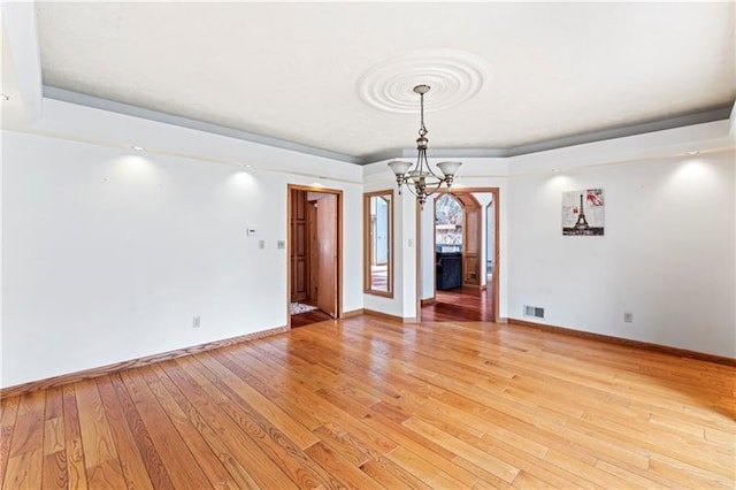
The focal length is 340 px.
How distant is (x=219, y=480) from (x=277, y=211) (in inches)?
135

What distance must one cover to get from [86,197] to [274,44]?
2.49 m

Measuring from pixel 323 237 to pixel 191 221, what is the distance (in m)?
2.53

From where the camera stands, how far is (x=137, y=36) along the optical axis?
2293 mm

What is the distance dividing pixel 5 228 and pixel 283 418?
9.53 ft

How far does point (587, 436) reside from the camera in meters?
2.37

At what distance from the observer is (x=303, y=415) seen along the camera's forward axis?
8.70 ft

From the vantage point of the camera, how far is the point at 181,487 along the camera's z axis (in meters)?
1.92

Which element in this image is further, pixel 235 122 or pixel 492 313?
pixel 492 313

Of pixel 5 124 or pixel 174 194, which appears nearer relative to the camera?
pixel 5 124

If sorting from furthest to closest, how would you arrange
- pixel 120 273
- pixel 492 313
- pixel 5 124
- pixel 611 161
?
pixel 492 313
pixel 611 161
pixel 120 273
pixel 5 124

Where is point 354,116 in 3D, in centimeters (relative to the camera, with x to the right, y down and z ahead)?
(-15, -145, 384)

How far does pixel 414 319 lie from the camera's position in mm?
5418

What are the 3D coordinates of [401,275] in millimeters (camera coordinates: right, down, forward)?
(543, 488, 5426)

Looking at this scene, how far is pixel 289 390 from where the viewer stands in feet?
10.1

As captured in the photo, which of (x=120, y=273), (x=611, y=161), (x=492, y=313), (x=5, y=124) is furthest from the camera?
(x=492, y=313)

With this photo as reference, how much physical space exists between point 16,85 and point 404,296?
4683mm

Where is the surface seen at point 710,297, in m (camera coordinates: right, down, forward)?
(3.82, 0.58, 3.78)

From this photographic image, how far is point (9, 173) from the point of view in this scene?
9.66 ft

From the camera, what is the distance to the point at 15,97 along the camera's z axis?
7.62 ft

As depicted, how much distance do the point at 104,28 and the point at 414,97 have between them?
7.79 feet

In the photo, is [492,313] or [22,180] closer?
[22,180]

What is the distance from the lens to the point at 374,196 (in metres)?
5.83
